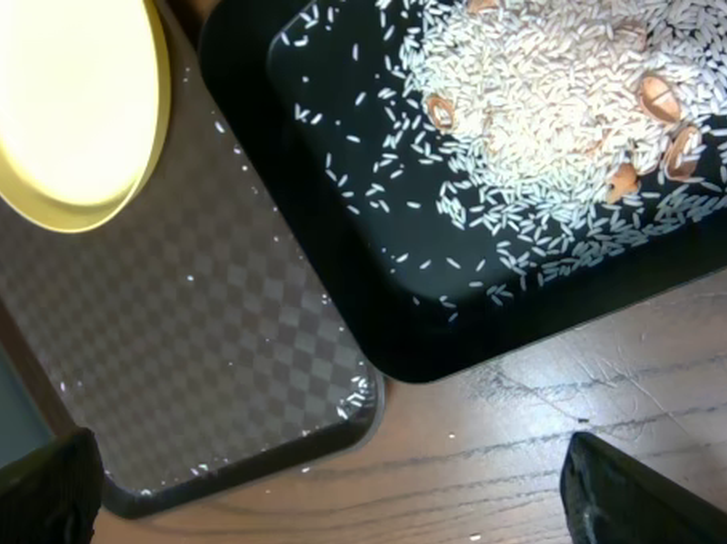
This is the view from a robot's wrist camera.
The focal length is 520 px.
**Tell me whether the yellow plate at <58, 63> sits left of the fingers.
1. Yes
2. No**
1.

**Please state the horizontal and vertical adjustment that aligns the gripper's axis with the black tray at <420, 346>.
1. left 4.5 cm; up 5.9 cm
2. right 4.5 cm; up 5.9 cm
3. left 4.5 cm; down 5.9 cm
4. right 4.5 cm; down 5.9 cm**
4.

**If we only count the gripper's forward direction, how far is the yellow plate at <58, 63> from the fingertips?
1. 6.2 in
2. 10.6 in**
2.

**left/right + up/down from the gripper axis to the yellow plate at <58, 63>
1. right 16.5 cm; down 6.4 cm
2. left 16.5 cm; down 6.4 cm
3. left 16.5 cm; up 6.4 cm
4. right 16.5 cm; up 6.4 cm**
3.

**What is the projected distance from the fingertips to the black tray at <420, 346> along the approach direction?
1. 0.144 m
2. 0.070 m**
1.

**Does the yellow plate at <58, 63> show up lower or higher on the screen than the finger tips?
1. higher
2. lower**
1.

